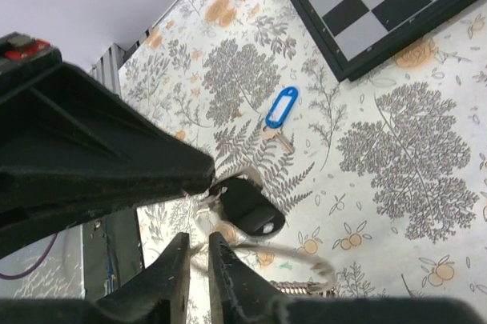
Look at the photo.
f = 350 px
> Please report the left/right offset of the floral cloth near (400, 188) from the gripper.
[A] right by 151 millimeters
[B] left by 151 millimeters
[A] right by 151 millimeters
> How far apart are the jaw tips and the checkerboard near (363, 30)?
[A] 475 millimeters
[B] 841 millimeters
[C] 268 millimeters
[C] 268 millimeters
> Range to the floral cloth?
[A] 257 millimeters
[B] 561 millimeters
[A] 257 millimeters
